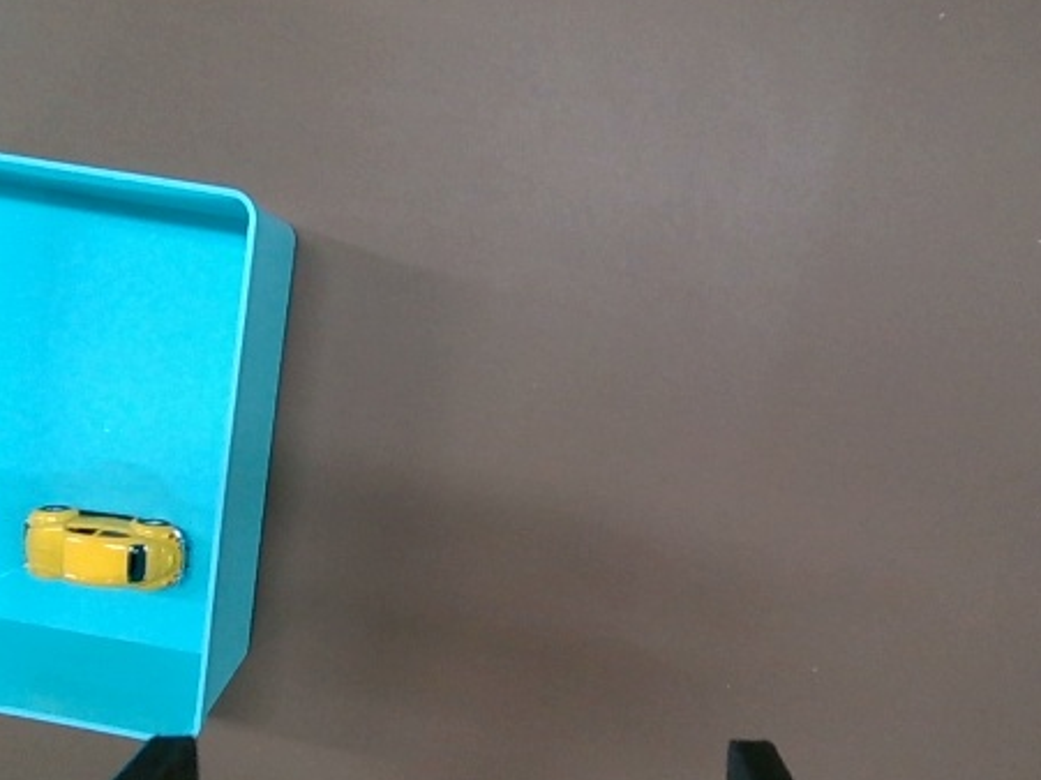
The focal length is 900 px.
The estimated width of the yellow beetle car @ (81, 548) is 4.8 cm.
